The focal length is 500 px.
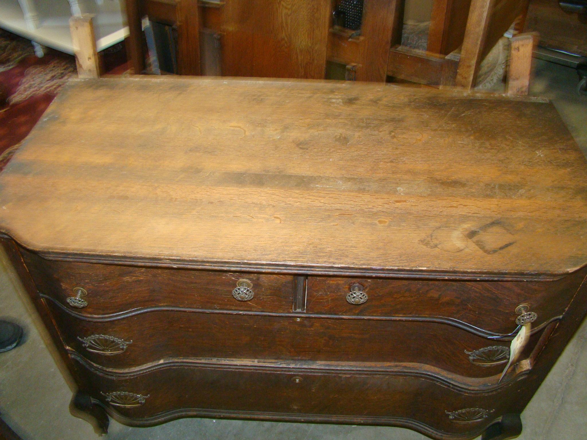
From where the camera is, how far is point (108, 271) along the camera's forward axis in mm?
1096

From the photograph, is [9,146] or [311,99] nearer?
[311,99]

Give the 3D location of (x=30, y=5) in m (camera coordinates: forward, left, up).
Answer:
(2.08, 1.09, 0.88)

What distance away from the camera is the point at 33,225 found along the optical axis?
1039 mm

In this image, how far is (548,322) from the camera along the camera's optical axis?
1.18 metres

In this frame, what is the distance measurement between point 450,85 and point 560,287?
778 mm

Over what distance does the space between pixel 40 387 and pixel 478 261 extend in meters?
1.53

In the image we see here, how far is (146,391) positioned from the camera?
1387mm

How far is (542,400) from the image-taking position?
68.9 inches

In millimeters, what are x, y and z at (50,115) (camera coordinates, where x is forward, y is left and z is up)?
(1357, 655, 281)

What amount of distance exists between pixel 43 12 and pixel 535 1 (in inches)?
113

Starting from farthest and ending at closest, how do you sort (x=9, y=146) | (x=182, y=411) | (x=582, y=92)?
(x=582, y=92) → (x=9, y=146) → (x=182, y=411)

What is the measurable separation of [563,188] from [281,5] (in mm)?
1051

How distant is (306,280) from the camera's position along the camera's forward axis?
1.11 meters

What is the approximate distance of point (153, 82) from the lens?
1.50m

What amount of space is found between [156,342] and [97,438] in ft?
1.87

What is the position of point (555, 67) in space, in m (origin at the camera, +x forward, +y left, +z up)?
(3.33, -1.73, 1.01)

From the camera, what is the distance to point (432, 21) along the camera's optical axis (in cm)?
163

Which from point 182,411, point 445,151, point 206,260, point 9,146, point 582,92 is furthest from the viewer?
point 582,92

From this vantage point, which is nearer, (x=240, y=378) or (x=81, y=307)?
(x=81, y=307)

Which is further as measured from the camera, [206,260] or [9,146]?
[9,146]

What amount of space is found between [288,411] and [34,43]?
1.80 m

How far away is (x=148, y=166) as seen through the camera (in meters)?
1.20
